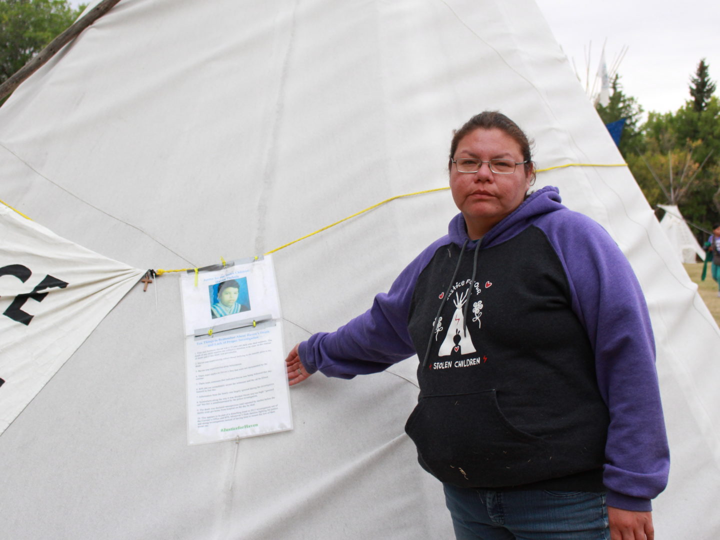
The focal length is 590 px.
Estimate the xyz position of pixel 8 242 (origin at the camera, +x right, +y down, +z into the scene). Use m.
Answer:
(-1.33, -0.10, 2.22)

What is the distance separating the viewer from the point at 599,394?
1189 millimetres

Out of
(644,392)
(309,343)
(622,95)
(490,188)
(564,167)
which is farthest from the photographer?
(622,95)

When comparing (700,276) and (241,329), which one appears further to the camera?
(700,276)

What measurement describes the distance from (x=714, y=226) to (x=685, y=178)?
3.76 m

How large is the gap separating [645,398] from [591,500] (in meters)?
0.24

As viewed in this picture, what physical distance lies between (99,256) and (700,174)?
2875 cm

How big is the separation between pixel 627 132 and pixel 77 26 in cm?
3139

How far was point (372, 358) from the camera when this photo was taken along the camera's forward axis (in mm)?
1776

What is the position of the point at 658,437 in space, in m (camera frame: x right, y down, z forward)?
(0.56, 0.31, 1.10)

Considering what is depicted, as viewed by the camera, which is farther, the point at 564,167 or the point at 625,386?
the point at 564,167

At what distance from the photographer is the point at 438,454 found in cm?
127

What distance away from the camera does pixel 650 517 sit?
1.09 meters

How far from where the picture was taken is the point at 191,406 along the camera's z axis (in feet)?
6.32

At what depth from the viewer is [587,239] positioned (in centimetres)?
121

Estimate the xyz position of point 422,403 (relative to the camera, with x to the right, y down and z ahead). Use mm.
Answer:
(144, 306, 1342)

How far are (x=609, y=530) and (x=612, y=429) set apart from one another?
0.69 ft

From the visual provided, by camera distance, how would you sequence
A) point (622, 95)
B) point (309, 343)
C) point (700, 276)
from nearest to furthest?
point (309, 343)
point (700, 276)
point (622, 95)

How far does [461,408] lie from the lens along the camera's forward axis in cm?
123

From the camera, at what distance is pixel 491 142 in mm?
1351

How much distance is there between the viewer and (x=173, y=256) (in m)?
2.17

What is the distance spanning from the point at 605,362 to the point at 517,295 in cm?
21
